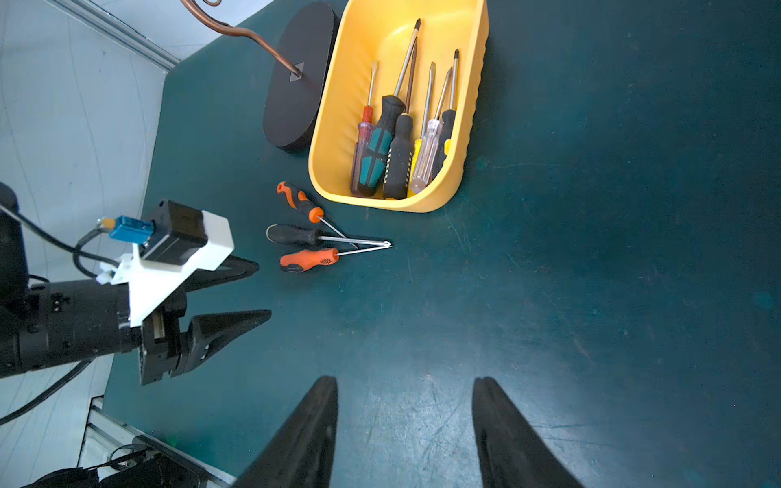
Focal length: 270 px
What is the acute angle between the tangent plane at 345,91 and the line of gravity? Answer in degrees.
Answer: 14 degrees
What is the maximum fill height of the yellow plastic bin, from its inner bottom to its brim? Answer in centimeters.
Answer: 6.2cm
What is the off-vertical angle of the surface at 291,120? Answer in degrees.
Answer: 88 degrees
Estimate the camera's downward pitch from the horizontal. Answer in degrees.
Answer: 61 degrees
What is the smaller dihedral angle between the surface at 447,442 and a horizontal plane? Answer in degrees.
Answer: 0 degrees
